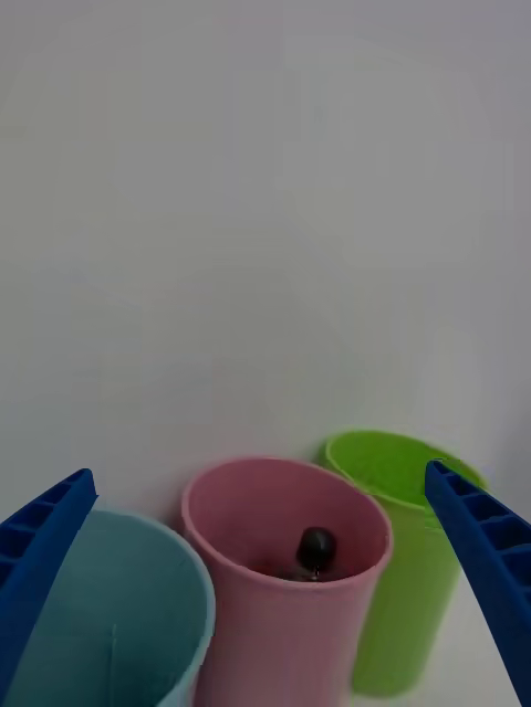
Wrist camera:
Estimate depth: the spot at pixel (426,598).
0.404 meters
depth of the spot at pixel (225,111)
0.312 meters
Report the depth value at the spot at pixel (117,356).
0.313 meters
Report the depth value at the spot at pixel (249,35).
0.308 meters
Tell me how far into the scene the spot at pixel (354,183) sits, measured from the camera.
0.409 meters
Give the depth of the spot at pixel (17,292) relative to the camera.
0.261 meters
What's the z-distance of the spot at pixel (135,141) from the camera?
0.278 meters
